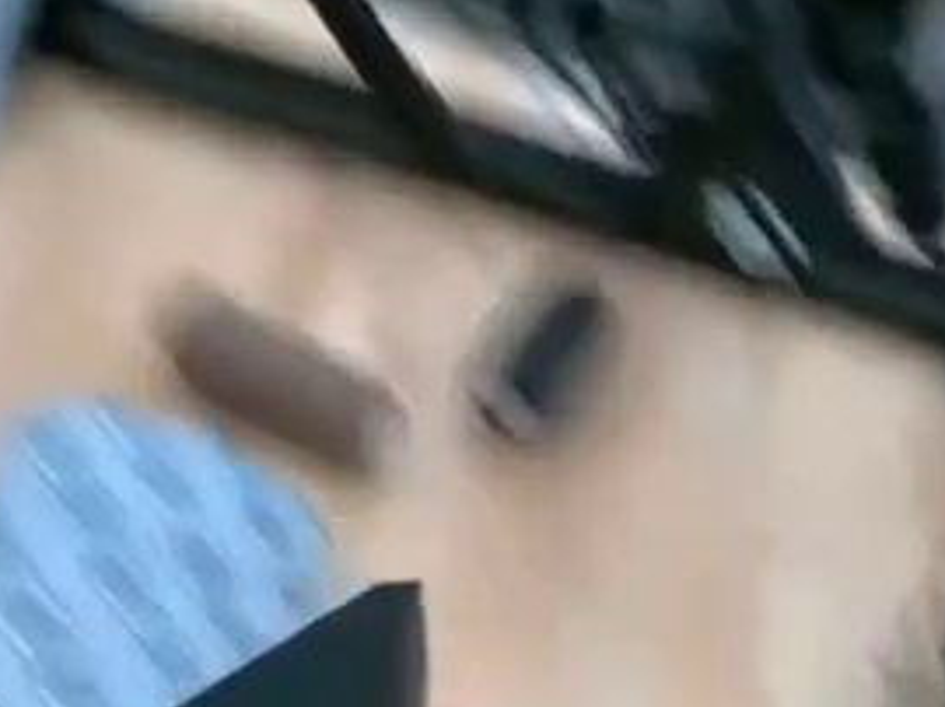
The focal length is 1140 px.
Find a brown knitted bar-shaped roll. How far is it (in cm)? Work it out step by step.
Position in the image: (257, 369)
Edges: (161, 323), (396, 440)
Span in pixels = √((396 − 161)² + (440 − 323)²) = 263 px
Physical span ≈ 10.8 cm
Distance = focal length × physical span ÷ span in pixels = 1140 × 10.8 ÷ 263 = 46.8 cm
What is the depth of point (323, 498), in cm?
46.7
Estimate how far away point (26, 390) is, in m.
0.455
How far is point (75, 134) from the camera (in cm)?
56.6
